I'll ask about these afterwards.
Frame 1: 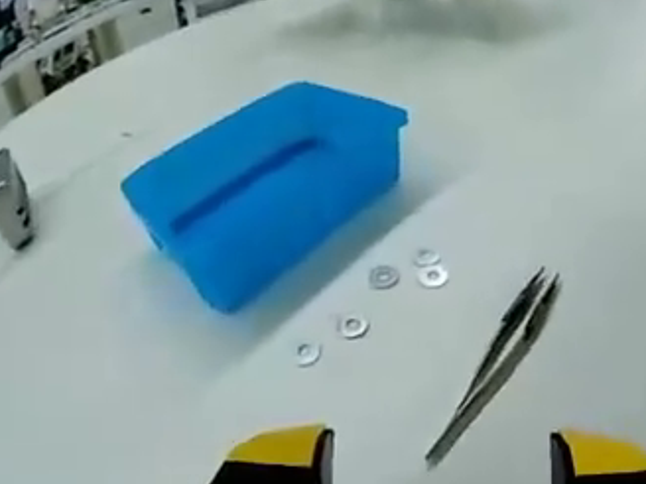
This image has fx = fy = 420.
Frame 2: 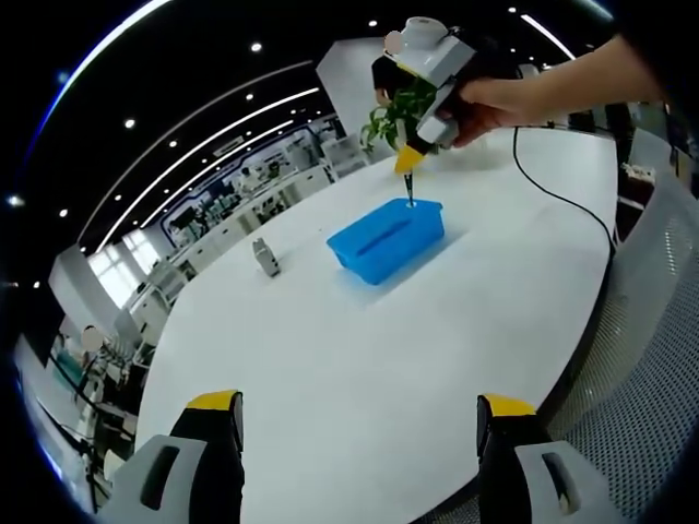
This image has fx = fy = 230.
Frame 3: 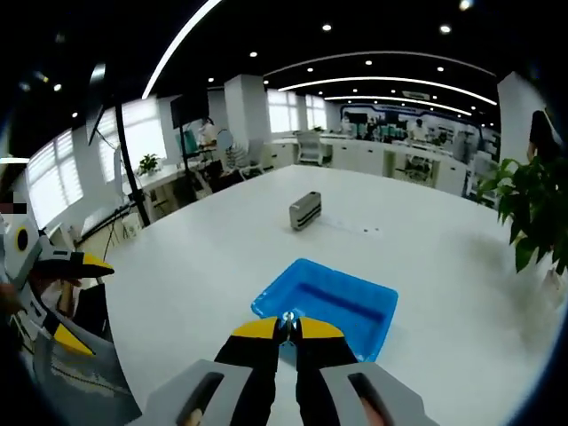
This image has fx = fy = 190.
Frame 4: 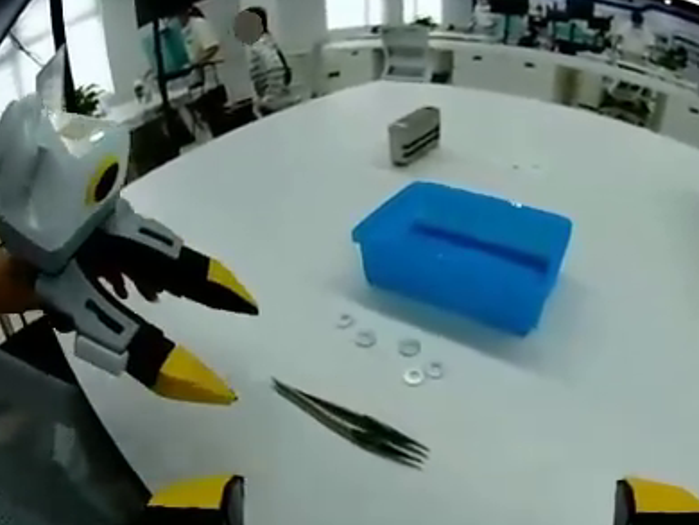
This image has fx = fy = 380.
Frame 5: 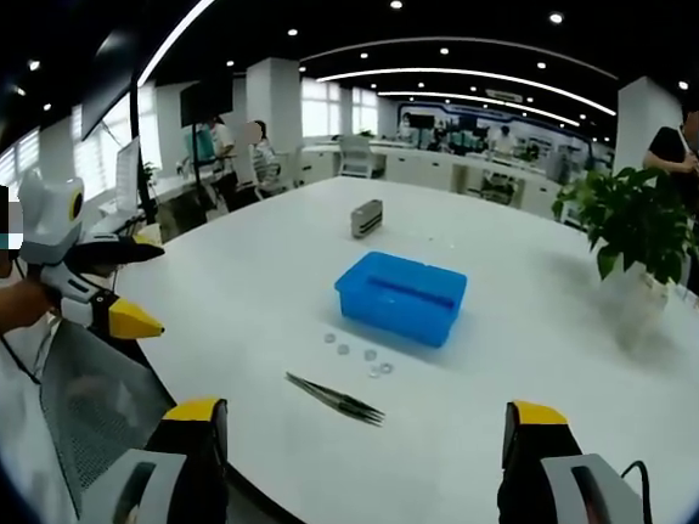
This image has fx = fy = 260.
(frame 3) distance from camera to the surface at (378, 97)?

~438.7 cm

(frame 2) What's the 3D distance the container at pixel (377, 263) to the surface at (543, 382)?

~24.3 cm

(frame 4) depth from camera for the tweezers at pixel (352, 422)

~23.2 cm

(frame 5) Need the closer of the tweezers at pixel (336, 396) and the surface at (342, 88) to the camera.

The tweezers at pixel (336, 396)

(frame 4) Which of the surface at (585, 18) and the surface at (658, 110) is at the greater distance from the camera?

The surface at (585, 18)

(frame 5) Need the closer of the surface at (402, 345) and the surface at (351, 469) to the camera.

The surface at (351, 469)

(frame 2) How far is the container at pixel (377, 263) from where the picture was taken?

~30.7 cm

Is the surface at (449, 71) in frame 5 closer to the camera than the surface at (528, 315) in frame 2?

No

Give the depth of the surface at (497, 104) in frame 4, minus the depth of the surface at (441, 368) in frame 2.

66.0 cm

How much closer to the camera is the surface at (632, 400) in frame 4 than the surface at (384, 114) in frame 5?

569.5 cm

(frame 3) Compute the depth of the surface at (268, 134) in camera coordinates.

~437.5 cm

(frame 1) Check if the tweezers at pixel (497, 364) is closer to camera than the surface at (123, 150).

Yes

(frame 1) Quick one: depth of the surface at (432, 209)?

~26.2 cm

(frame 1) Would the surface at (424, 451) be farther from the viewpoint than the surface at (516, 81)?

No

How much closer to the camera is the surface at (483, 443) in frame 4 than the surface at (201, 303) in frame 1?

3.6 cm

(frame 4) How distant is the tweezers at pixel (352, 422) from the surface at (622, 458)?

~18.2 cm

